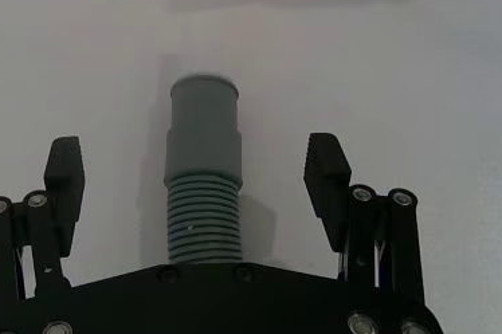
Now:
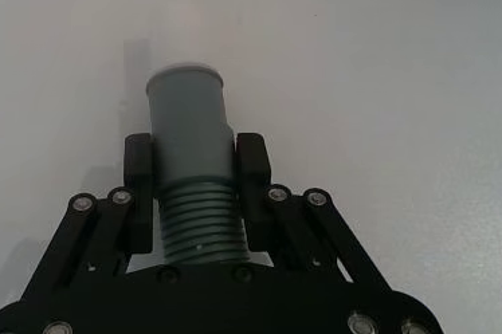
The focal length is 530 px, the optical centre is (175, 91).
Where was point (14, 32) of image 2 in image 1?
[63, 55]
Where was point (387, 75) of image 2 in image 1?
[396, 75]
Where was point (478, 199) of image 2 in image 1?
[485, 181]
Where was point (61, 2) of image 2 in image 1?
[103, 26]
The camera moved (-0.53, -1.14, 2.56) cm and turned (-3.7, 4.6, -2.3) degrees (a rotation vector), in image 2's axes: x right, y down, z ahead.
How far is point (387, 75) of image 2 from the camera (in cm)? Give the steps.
Same point in image 1: (396, 75)
Lens distortion: small
With the camera's turn undone = (396, 75) rotated by (3.7, -4.6, 2.3) degrees = (349, 49)
Shift in x = 349 - 387 = -38 px
Pixels from centre = 349 - 175 = 174 px
Depth = (focal length × move right - pixels from centre × move ahead) / shift = (530 × (-0.53) - 174 × 2.56) / (-38) = (-280.9 - 445.44) / (-38) = -726.34 / (-38) = 19.1 cm
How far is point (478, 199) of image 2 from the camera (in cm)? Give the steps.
Same point in image 1: (485, 181)
Lens distortion: small
With the camera's turn undone = (485, 181) rotated by (3.7, -4.6, 2.3) degrees = (425, 154)
Shift in x = 425 - 478 = -53 px
Pixels from centre = 425 - 175 = 250 px
Depth = (focal length × move right - pixels from centre × move ahead) / shift = (530 × (-0.53) - 250 × 2.56) / (-53) = (-280.9 - 640) / (-53) = -920.9 / (-53) = 17.4 cm
